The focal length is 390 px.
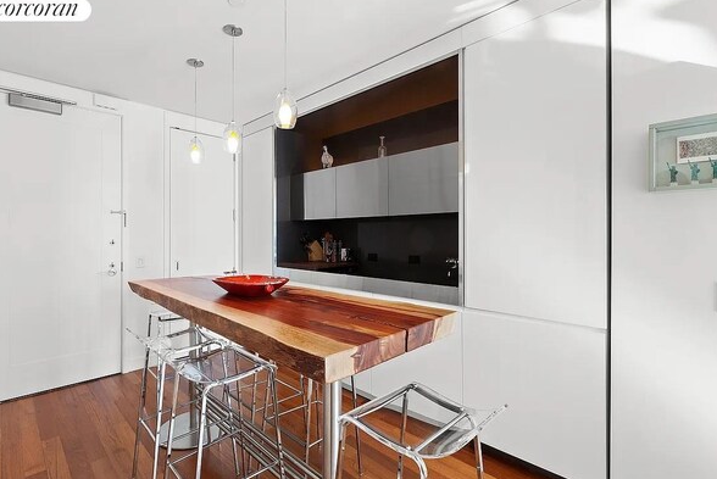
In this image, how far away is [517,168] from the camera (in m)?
2.14

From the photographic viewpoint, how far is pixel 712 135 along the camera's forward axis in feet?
5.12

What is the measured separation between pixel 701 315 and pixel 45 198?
14.2 ft

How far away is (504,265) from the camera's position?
220 cm

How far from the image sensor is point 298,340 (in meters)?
1.20

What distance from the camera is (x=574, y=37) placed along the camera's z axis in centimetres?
191

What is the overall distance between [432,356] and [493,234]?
897mm

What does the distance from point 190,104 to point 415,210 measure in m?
2.48

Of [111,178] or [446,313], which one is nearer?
[446,313]

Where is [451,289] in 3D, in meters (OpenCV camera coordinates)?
(0.60, 0.32, 2.51)

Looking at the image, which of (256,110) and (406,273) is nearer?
(406,273)

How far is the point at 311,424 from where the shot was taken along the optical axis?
2626 millimetres

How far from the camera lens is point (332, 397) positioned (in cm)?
140

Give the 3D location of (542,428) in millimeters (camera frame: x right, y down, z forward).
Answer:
(959, 989, 2058)

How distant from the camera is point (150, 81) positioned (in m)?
3.15

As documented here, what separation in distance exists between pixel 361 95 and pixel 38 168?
271 centimetres

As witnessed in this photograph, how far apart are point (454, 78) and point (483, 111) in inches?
15.6

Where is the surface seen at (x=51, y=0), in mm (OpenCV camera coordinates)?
(-1713, -1335, 2094)

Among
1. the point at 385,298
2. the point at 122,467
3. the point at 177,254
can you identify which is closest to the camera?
the point at 122,467

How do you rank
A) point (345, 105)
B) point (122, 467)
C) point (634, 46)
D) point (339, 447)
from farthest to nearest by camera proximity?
point (345, 105) → point (122, 467) → point (634, 46) → point (339, 447)

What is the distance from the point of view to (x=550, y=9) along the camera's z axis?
198 centimetres

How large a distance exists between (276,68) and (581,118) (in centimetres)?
217

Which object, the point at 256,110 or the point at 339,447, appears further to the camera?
the point at 256,110
